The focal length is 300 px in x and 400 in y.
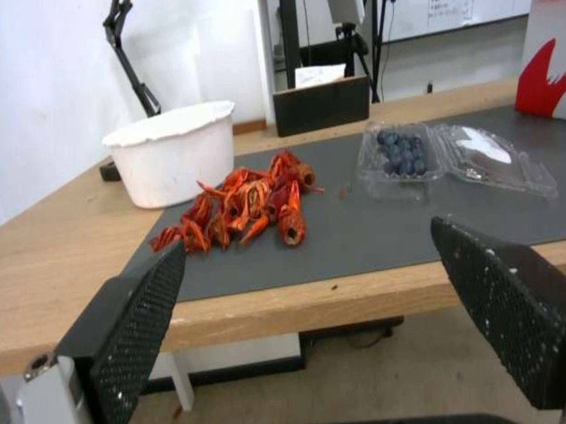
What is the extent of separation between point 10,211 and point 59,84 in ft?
1.310

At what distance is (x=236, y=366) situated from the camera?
1.208 m

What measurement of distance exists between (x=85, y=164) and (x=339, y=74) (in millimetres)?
795

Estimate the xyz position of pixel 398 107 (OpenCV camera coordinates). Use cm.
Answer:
(30.0, -20.4, 77.0)

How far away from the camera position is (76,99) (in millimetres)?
858

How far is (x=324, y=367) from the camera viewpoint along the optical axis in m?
1.203

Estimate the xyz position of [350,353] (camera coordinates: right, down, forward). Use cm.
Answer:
(28.2, 44.4, 124.0)

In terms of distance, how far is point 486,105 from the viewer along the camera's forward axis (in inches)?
24.92

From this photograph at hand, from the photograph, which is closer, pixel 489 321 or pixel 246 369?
pixel 489 321

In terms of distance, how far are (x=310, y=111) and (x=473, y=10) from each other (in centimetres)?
278.1

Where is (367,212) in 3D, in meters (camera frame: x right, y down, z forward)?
(0.101, 0.000, 0.358)

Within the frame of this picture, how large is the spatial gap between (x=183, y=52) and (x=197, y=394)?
972 mm

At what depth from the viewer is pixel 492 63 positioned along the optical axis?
2956 millimetres

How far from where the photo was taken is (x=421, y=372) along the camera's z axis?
1130 mm

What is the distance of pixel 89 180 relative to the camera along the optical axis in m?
0.703

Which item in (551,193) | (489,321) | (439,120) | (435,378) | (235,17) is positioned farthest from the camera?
(435,378)

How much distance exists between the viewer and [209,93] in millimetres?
833

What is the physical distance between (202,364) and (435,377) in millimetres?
907

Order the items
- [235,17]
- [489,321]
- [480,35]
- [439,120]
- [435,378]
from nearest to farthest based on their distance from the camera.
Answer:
[489,321]
[439,120]
[235,17]
[435,378]
[480,35]

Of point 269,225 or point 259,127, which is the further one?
point 259,127

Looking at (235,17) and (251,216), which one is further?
(235,17)

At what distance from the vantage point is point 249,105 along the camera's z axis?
2.748ft

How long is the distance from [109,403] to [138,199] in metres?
0.464
